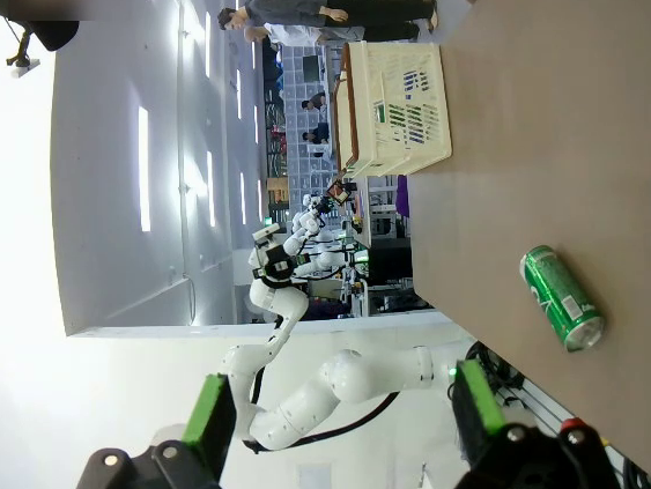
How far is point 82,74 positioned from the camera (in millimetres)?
2106

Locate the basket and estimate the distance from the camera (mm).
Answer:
[398, 108], 808 mm

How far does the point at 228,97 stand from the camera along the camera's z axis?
5.50 meters

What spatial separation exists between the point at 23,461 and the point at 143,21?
3.49 m

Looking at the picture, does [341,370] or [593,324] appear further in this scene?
[341,370]

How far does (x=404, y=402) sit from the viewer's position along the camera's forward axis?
2017 millimetres

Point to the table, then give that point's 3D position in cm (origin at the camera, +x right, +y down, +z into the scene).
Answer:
(589, 130), at (28.8, -12.3, 38.1)

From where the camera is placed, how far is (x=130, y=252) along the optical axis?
111.46 inches

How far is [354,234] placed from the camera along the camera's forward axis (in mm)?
3574

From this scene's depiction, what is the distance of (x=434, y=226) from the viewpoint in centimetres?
99.3

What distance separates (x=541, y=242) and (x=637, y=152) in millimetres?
219

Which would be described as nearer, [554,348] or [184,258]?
[554,348]

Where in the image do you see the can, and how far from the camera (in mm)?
[562, 298], 399 mm

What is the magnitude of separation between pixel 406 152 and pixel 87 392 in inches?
80.64

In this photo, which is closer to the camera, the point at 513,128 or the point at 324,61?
the point at 513,128

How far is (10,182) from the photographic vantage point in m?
1.80

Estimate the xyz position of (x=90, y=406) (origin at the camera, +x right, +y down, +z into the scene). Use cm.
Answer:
(-126.3, 88.4, 190.2)

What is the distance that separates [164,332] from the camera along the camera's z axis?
207.3 cm

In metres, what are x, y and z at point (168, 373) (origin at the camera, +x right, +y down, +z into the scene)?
(-0.779, 0.648, 1.918)

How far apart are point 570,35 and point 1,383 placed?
2.86 meters
